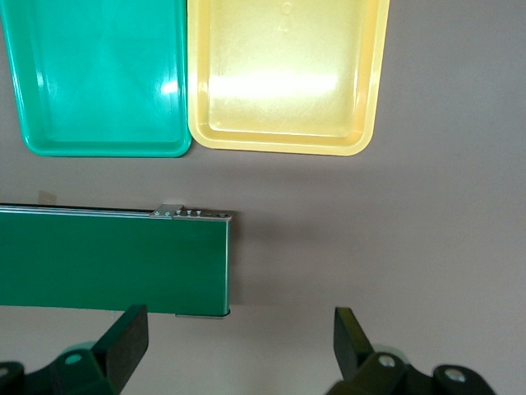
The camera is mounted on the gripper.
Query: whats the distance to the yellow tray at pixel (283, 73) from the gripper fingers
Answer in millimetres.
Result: 385
